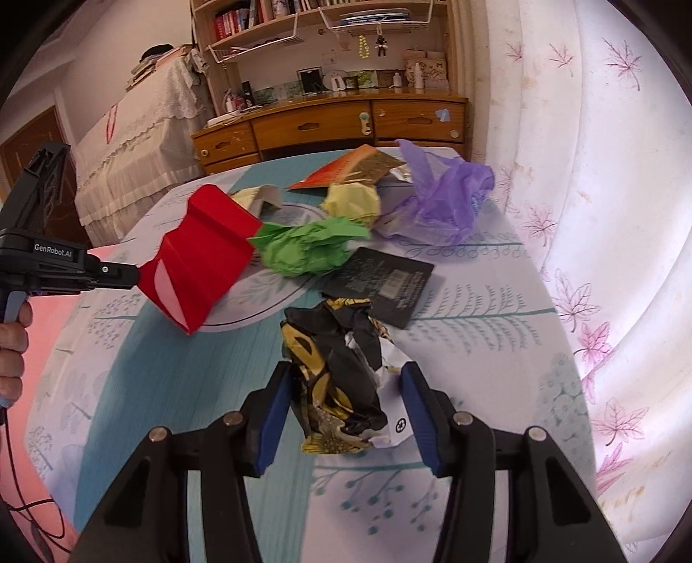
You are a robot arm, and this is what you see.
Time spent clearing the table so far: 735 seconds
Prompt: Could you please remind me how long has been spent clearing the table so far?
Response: So far, 735 seconds have been spent clearing the table.

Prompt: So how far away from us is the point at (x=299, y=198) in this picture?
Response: approximately 29.4 centimetres

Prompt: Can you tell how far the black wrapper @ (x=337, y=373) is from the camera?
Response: approximately 10.0 centimetres

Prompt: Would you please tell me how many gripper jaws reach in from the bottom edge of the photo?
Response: There are two gripper jaws reaching in from the bottom edge.

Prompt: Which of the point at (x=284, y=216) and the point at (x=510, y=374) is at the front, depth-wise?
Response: the point at (x=510, y=374)

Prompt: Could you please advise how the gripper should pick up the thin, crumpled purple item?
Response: Please pinch a gathered fold of it gently and lift slowly so that it does not tear or slip.

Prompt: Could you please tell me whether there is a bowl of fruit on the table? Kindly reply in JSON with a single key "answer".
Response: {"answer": "no"}

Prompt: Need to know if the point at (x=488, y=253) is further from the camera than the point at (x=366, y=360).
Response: yep

